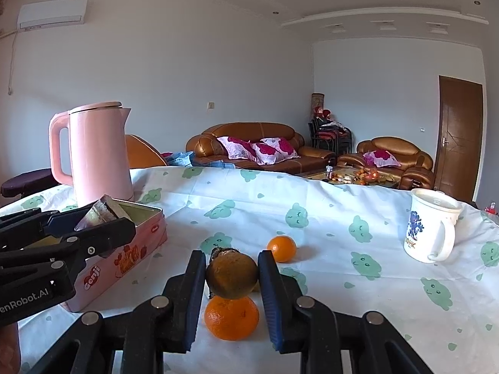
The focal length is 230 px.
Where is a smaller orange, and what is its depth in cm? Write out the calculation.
Position in the image: (281, 249)
Edge pixels: (274, 236), (291, 260)
Span in the image = sqrt((291 - 274)**2 + (260 - 236)**2) = 29 px
True span ~ 3.9 cm
Depth = focal length * true span / span in the image = 230 * 3.9 / 29 = 30.9 cm
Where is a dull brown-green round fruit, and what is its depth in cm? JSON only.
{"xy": [232, 276], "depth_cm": 10.7}
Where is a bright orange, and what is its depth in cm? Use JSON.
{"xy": [232, 317], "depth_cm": 17.4}
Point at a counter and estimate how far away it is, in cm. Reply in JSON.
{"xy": [341, 209], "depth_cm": 40.3}
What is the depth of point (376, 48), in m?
3.02
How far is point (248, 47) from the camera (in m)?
3.10
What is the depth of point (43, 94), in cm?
165.4
